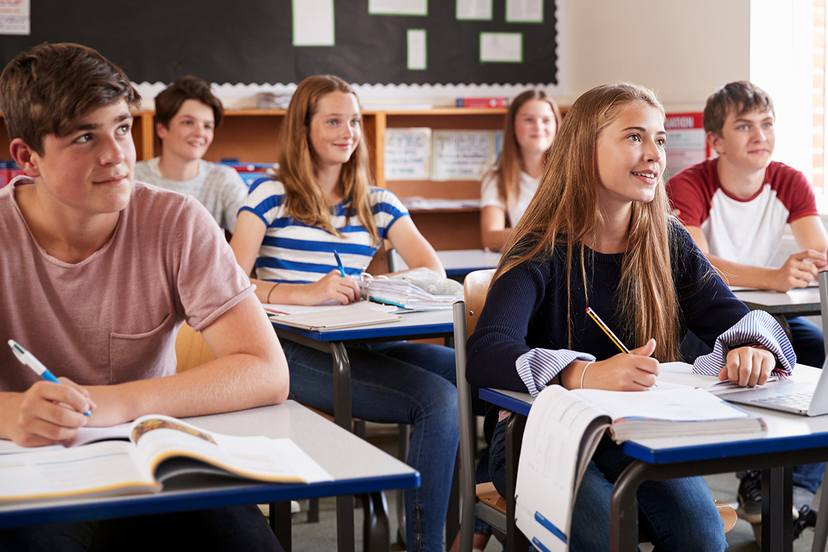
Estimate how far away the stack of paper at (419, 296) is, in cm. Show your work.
Opposite edges: (369, 285), (452, 305)
True span ≈ 24.6 cm
Span in pixels = sqrt((452 - 369)^2 + (305 - 285)^2) = 85 px
Focal length ≈ 820 px
Depth = focal length * true span / span in pixels = 820 * 24.6 / 85 = 237.3 cm
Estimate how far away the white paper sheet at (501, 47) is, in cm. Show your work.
Opposite edges: (479, 47), (522, 47)
True span ≈ 25.8 cm
Span in pixels = 522 - 479 = 43 px
Depth = focal length * true span / span in pixels = 820 * 25.8 / 43 = 492.0 cm
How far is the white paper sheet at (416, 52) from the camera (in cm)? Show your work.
Opposite edges: (417, 29), (417, 70)
True span ≈ 23.8 cm
Span in pixels = 70 - 29 = 41 px
Depth = focal length * true span / span in pixels = 820 * 23.8 / 41 = 476.0 cm
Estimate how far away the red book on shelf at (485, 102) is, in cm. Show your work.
Opposite edges: (456, 102), (508, 102)
True span ≈ 30.5 cm
Span in pixels = 508 - 456 = 52 px
Depth = focal length * true span / span in pixels = 820 * 30.5 / 52 = 481.0 cm
